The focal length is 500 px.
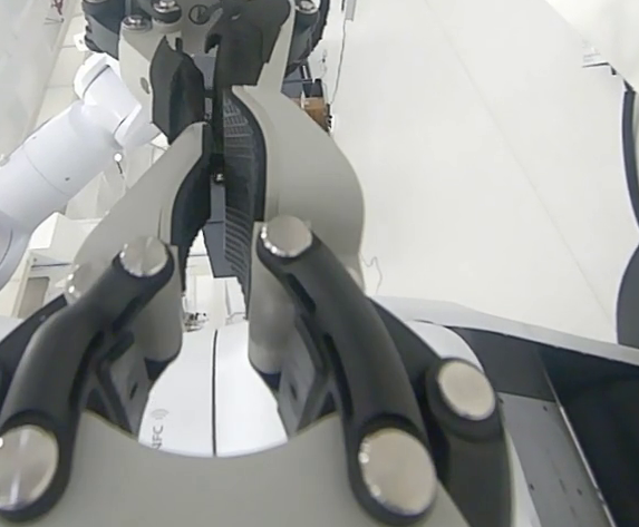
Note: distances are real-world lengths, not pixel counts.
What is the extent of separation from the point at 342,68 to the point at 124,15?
3.988 m

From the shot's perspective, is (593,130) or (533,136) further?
(533,136)

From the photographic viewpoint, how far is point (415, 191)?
2.800 meters

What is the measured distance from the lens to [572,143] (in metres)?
1.495

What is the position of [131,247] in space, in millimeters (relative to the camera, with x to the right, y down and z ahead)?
(-33, -3, 86)

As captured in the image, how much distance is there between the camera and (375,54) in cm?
304.7

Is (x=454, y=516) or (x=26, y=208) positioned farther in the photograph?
(x=26, y=208)

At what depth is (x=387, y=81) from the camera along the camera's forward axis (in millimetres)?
2912

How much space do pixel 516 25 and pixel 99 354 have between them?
183.1cm

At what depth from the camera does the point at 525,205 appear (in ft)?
5.886

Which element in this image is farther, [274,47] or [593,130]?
[593,130]

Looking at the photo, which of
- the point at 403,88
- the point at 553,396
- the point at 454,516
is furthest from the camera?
the point at 403,88

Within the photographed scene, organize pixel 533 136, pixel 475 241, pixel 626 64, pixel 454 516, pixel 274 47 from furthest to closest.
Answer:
pixel 475 241 > pixel 533 136 > pixel 626 64 > pixel 274 47 > pixel 454 516

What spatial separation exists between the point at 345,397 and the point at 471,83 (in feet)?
6.911

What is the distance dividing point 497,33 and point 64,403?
1939 millimetres

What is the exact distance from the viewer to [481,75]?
6.155 ft

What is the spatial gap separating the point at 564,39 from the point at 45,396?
1650mm

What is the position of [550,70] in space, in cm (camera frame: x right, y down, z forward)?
(66.1, -57.0, 149.7)

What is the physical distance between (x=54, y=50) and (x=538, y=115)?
6.475 meters

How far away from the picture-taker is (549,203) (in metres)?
1.669

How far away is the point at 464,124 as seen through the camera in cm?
208.6

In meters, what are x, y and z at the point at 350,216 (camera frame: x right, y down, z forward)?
(0.005, -0.010, 0.101)

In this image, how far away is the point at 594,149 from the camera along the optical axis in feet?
4.642
